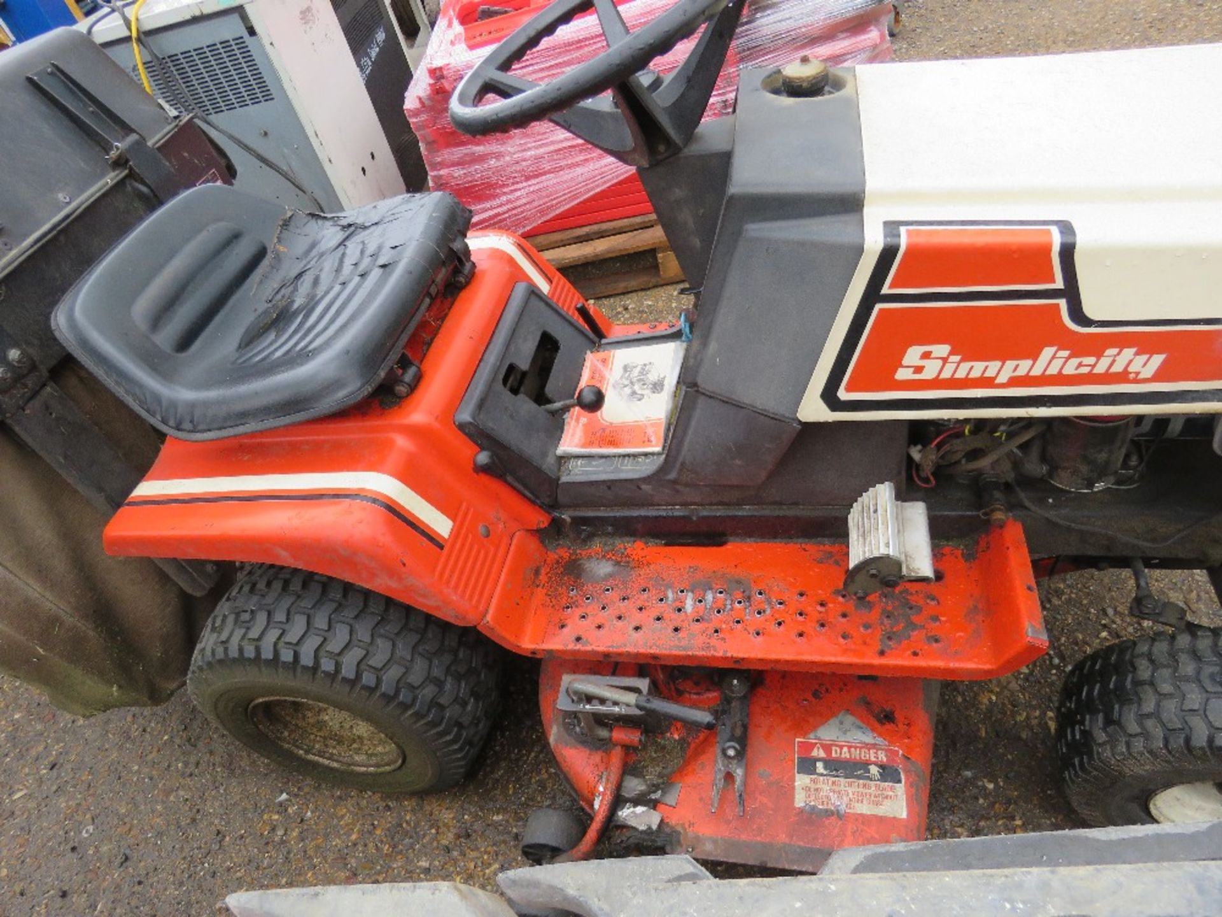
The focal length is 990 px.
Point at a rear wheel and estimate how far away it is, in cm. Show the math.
Position in the image: (345, 681)
Endpoints: (200, 637), (489, 725)
Apparent size = √((489 - 200)² + (725 - 637)²) = 302 px
Actual size ≈ 34.4 cm
Distance from the camera = focal length × actual size / apparent size = 990 × 34.4 / 302 = 112.8 cm
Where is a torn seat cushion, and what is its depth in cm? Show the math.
Position in the image: (258, 305)
Endpoints: (71, 350), (467, 258)
Apparent size = √((467 - 71)² + (350 - 258)²) = 407 px
Actual size ≈ 45.3 cm
Distance from the camera = focal length × actual size / apparent size = 990 × 45.3 / 407 = 110.2 cm
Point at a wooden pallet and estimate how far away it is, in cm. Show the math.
Position in the image: (612, 256)
Endpoints: (531, 244), (677, 260)
Apparent size = √((677 - 531)² + (260 - 244)²) = 147 px
Actual size ≈ 28.6 cm
Distance from the camera = focal length × actual size / apparent size = 990 × 28.6 / 147 = 192.6 cm
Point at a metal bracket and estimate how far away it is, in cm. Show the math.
Position in the image: (107, 130)
Endpoints: (38, 70), (177, 192)
Apparent size = √((177 - 38)² + (192 - 70)²) = 185 px
Actual size ≈ 22.6 cm
Distance from the camera = focal length × actual size / apparent size = 990 × 22.6 / 185 = 120.9 cm
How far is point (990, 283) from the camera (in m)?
0.836
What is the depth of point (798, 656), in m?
0.993
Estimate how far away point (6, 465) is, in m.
1.122
